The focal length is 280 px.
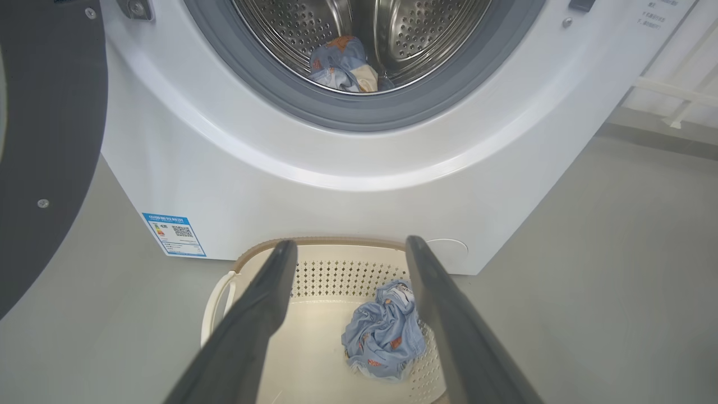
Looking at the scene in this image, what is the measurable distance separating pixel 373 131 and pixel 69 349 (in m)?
0.52

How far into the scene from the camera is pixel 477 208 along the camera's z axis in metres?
0.40

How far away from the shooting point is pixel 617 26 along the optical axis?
0.23 metres

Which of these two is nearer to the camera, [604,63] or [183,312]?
[604,63]

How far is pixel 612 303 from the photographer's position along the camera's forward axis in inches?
21.33

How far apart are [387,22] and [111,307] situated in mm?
669

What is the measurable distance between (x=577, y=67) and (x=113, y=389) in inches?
26.26

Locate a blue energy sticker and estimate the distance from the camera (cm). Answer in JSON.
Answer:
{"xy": [173, 234], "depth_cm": 43.0}

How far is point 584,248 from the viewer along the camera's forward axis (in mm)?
638

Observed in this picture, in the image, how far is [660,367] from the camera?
0.46 meters

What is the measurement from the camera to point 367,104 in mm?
313

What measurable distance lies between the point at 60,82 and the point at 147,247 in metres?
0.41

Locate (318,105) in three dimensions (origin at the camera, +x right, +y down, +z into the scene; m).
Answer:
(-0.043, -0.096, 0.301)

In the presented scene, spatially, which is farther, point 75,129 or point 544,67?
point 544,67

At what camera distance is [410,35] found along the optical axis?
0.52 m

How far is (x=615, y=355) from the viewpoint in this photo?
46.7 cm

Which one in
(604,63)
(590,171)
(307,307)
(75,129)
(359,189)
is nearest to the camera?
(75,129)

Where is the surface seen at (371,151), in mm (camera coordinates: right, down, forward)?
(17, -53, 344)
